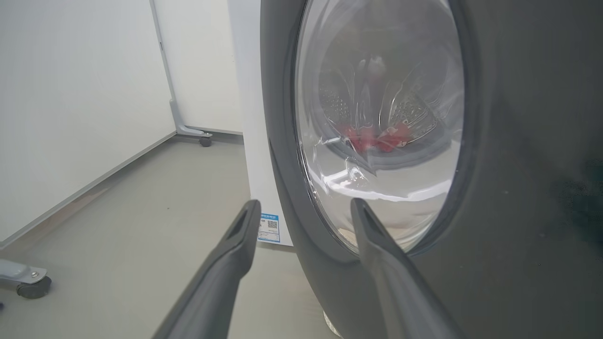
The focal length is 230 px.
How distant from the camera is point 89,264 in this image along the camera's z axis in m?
0.475

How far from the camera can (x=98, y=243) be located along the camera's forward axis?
1.701 ft

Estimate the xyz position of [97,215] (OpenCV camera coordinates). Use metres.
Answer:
(-0.531, 0.090, 0.575)

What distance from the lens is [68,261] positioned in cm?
46.8

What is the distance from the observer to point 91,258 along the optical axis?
0.488 m

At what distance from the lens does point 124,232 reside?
55.7 cm

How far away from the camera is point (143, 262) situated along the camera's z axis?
0.514 metres

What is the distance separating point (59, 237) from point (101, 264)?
136 millimetres

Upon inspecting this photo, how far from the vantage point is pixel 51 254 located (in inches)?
18.40

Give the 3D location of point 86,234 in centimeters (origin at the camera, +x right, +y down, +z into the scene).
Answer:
(-51.6, 12.8, 52.7)

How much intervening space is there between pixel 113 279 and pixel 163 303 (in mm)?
123

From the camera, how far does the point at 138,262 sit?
510 millimetres

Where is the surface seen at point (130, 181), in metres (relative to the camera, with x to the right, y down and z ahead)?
(-0.530, 0.004, 0.694)

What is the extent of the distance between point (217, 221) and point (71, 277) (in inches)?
12.72

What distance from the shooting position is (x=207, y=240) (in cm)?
59.9
